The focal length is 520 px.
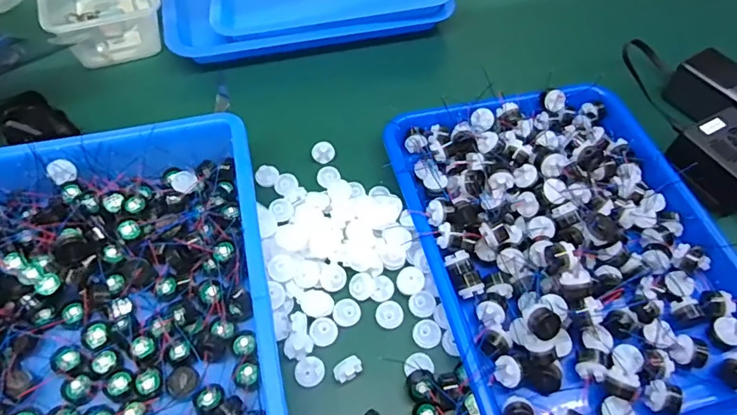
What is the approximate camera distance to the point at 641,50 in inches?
22.60

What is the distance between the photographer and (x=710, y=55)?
0.529m

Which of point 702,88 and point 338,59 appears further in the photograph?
point 338,59

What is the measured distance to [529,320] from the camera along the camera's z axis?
368 mm

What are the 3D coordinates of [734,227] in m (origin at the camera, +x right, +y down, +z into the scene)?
(0.343, 0.018, 0.479)

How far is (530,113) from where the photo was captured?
51.0cm

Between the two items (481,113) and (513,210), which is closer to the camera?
(513,210)

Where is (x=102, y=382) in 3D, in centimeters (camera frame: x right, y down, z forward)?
(-18.6, 12.2, 37.9)

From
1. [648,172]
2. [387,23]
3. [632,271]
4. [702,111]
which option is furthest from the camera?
[387,23]

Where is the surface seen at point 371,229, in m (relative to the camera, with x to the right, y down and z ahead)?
(0.003, 0.018, 0.446)

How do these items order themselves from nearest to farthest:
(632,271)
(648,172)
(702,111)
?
(632,271)
(648,172)
(702,111)

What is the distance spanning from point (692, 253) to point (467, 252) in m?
0.182

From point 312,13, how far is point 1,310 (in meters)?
0.456

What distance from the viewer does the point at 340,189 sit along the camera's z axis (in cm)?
47.2

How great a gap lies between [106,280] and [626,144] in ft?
1.566

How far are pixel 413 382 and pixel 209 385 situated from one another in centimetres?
14.4

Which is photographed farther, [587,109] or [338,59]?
[338,59]

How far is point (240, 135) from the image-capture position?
44.9 centimetres

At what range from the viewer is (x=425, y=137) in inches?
19.85

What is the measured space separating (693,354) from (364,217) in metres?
0.271

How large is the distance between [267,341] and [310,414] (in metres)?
0.072

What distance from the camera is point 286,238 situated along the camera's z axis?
1.430ft

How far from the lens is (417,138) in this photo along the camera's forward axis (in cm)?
50.4
